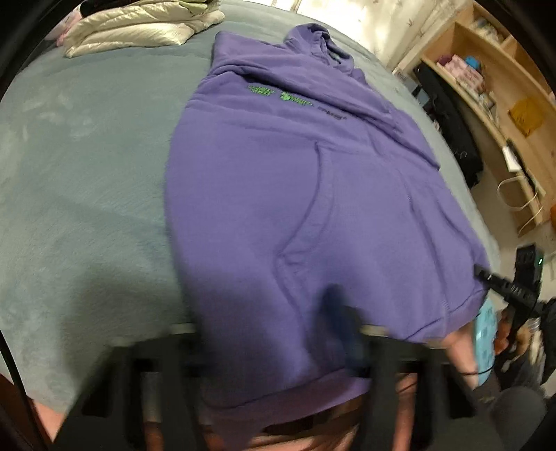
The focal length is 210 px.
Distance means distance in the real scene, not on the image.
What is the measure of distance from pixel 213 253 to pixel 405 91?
3.401 ft

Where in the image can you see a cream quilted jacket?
(138, 27)

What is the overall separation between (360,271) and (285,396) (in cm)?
8.8

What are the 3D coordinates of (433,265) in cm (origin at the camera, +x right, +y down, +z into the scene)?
(15.1, 2.9, 16.6)

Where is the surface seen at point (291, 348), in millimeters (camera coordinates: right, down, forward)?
(7, 56, 97)

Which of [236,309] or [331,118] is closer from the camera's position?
[236,309]

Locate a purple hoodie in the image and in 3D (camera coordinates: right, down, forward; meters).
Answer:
(295, 191), at (0.013, -0.030, 0.143)

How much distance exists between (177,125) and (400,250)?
0.206 meters

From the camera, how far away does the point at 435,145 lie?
47.7cm

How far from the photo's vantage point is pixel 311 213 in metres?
0.137

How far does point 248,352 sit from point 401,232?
0.510 ft

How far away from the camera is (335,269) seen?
0.408 ft

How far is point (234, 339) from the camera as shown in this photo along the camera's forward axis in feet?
0.308

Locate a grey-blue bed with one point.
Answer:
(87, 173)

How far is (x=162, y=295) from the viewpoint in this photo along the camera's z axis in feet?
0.327

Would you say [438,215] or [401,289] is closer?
[401,289]

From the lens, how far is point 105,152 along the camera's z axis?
0.115 m

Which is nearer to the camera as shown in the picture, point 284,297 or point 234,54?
point 284,297

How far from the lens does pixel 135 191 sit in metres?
0.115

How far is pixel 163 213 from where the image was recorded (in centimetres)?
11.7
